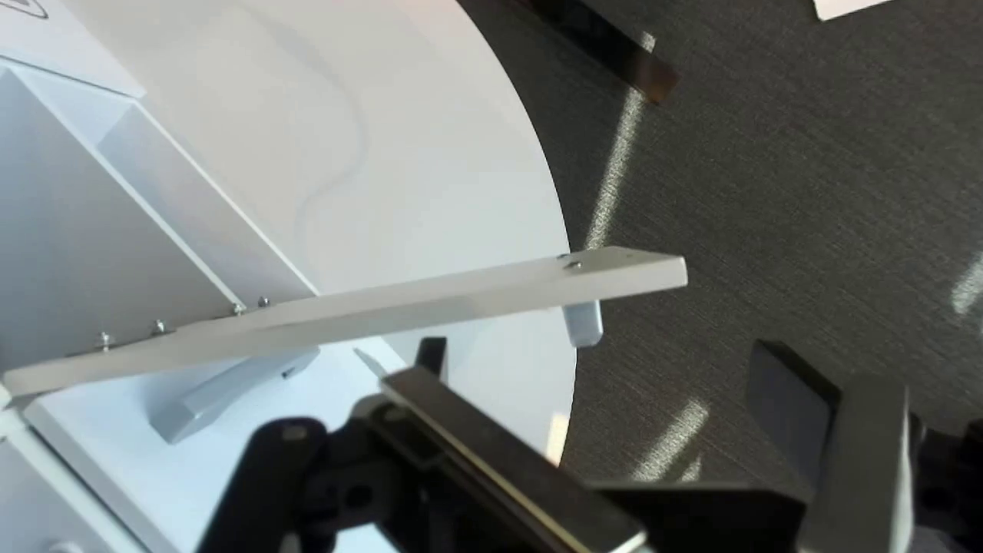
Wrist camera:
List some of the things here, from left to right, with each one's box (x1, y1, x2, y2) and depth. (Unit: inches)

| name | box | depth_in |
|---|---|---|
| white paper sheet | [0, 0, 144, 98] | 16.6 |
| dark wooden table leg | [521, 0, 679, 104] | 46.4 |

